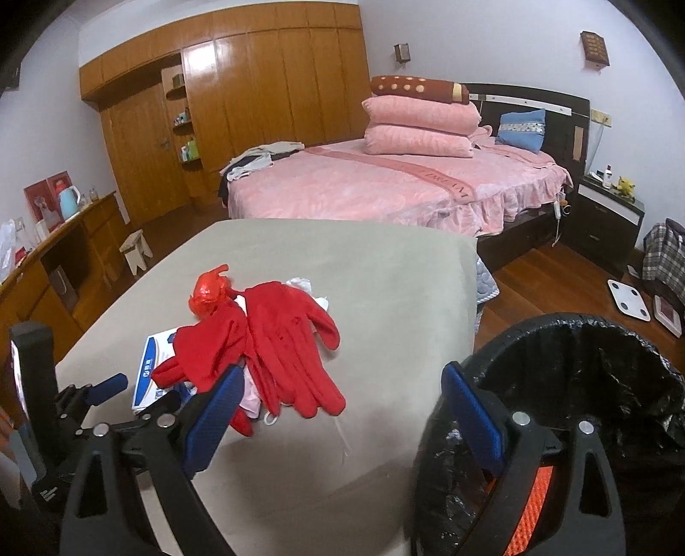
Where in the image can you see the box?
(150, 368)

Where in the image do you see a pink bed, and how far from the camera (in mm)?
[385,184], 829 mm

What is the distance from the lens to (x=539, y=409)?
8.76 inches

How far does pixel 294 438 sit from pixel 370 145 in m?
1.44

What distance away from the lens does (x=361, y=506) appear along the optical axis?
13.2cm

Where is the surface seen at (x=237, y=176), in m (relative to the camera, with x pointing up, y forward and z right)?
(0.661, 1.313, -0.598)

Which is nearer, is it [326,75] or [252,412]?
[252,412]

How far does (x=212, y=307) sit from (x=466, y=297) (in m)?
0.31

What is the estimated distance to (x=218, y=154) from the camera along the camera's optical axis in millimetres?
2496

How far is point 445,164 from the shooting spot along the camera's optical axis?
3.430ft

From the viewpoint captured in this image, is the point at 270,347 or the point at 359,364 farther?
the point at 359,364

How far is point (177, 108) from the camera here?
6.837ft

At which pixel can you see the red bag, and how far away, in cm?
[210,295], 28.5 cm

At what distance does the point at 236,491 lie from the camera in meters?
0.14

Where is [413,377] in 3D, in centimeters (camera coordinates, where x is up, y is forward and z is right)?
(-7.4, 21.3, 6.1)

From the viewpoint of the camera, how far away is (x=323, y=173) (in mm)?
1016

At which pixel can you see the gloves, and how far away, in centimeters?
(283, 338), 20.2 centimeters

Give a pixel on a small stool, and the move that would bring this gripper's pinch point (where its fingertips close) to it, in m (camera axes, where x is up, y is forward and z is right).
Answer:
[137, 252], offset (0.340, 1.431, -1.583)

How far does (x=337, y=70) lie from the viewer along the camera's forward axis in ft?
8.16

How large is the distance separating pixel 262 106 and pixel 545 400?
3385mm

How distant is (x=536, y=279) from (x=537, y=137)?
3.369 feet

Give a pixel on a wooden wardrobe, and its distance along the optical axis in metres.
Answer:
(257, 86), 2.229 metres

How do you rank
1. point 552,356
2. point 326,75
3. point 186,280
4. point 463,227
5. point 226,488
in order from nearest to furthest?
point 226,488 < point 552,356 < point 186,280 < point 463,227 < point 326,75
